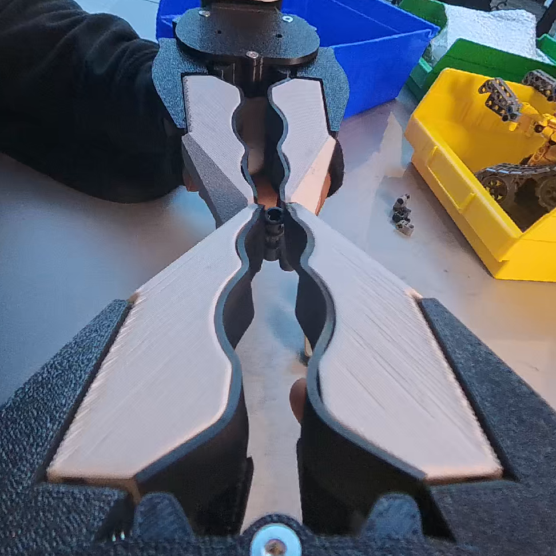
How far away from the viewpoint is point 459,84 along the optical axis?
464mm

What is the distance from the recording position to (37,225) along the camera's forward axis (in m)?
0.300

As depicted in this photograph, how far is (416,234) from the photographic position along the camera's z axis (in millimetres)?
413

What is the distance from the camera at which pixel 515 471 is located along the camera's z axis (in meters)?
0.065

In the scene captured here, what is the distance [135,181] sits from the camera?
338mm

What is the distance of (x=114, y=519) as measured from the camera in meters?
0.061

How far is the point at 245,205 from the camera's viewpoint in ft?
0.548

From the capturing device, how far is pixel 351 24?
64.0 cm
